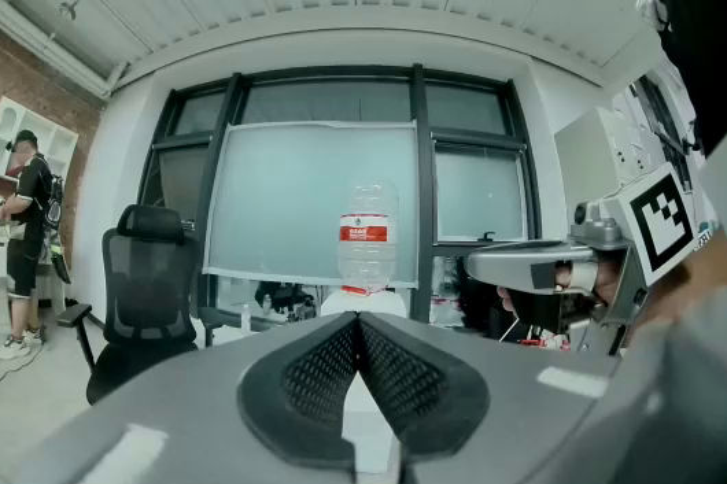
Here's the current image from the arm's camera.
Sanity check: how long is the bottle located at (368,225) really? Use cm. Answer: That's around 39.4 cm.
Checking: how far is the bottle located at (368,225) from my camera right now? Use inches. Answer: The camera is 28.3 in from the bottle located at (368,225).
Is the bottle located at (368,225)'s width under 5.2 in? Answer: No
